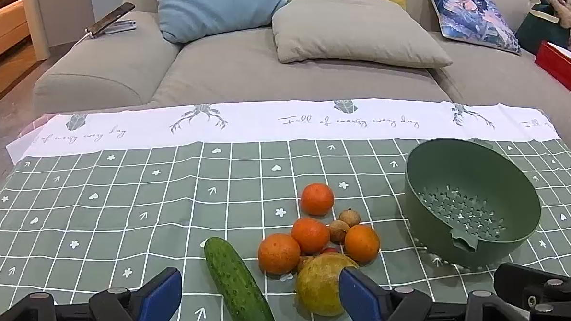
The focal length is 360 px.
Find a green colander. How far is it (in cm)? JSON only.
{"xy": [472, 207], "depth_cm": 45.8}
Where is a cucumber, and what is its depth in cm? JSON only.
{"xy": [249, 308], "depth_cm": 32.5}
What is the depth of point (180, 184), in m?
0.51
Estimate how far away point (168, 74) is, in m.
0.87
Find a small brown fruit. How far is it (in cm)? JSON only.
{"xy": [339, 228], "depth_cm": 41.5}
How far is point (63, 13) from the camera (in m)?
2.19
